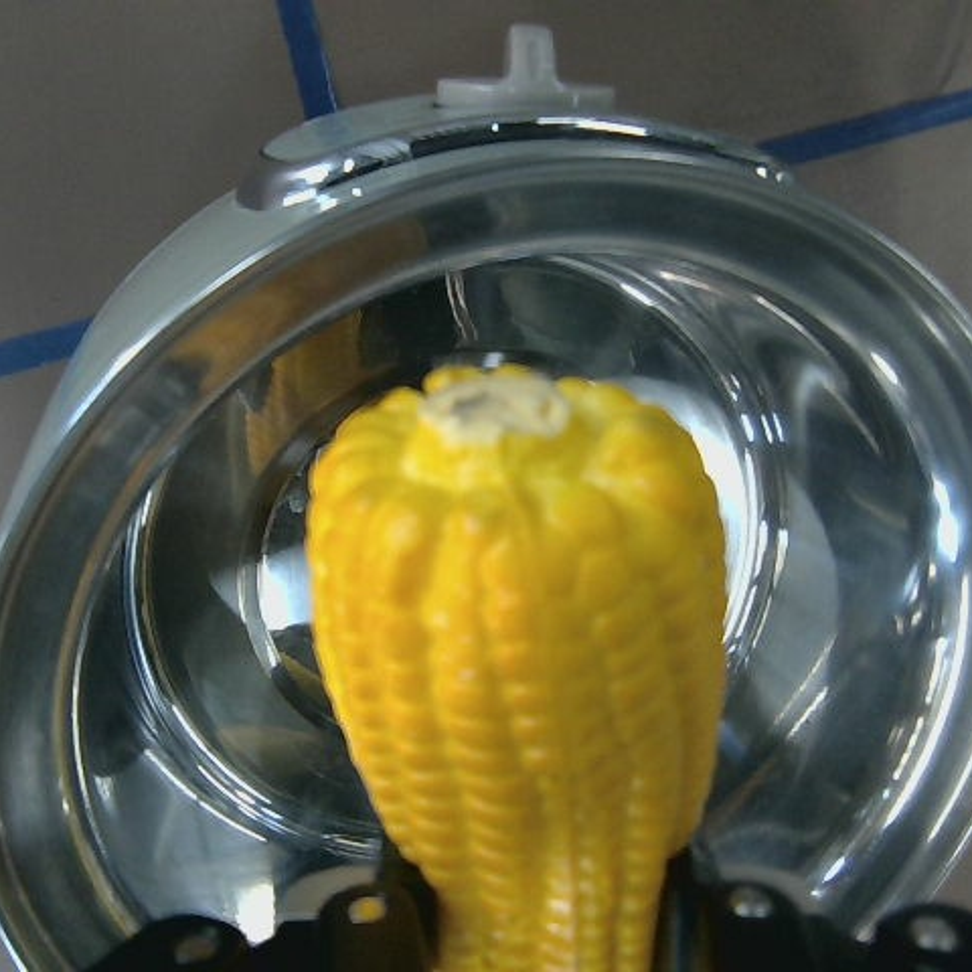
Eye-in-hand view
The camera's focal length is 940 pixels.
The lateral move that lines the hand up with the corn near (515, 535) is 0.5cm left.
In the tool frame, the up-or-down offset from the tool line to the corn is 5.8cm up.
